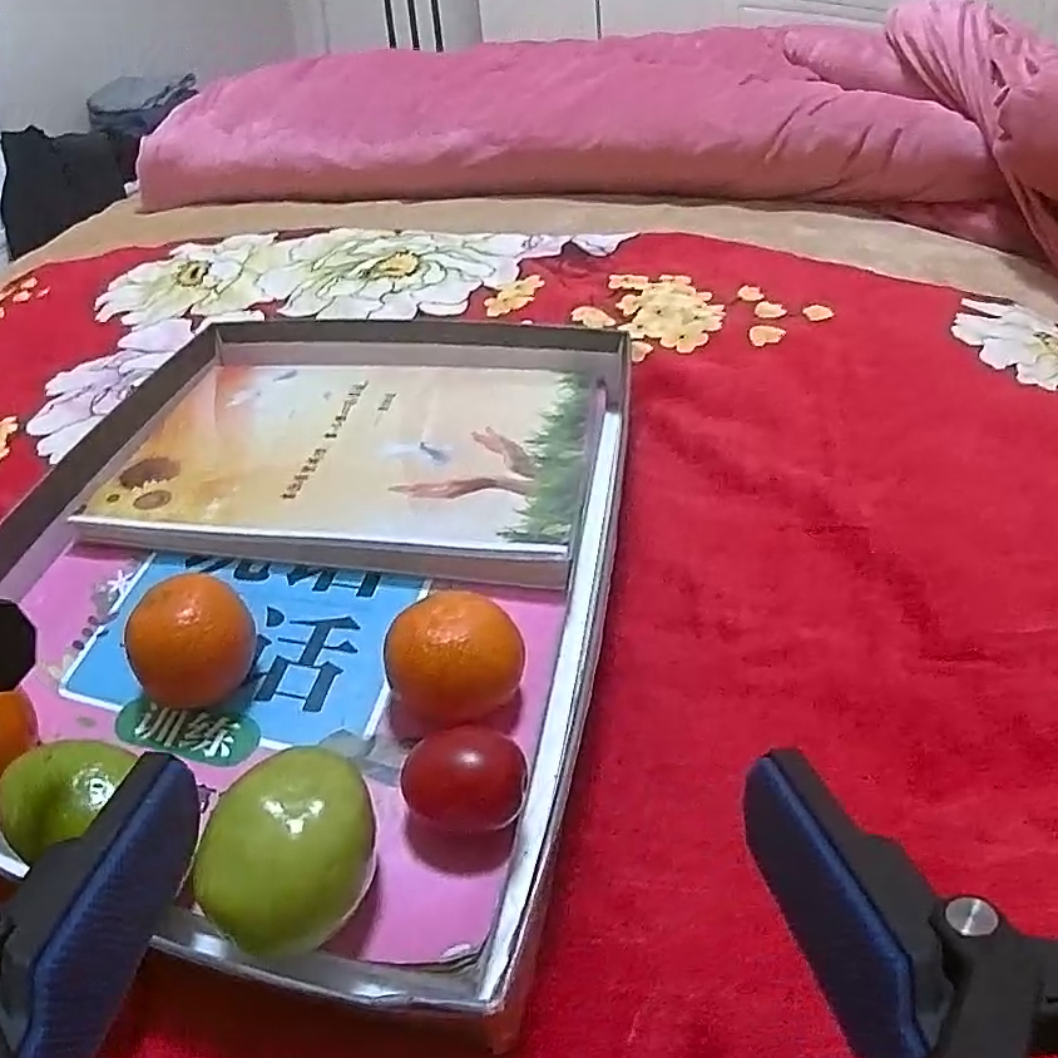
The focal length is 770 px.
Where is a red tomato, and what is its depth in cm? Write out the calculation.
Position in the image: (460, 776)
Edges: (401, 780), (525, 780)
Size in pixels = 525 - 401 = 124 px
Physical size ≈ 3.1 cm
Distance = focal length × physical size / size in pixels = 770 × 3.1 / 124 = 19.2 cm
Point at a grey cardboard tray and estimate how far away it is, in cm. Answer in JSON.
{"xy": [29, 538], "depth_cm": 27.6}
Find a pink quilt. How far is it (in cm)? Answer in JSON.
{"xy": [1052, 142], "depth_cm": 38.9}
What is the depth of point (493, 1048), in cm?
14.2
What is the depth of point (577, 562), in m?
0.26
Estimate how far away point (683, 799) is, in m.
0.19
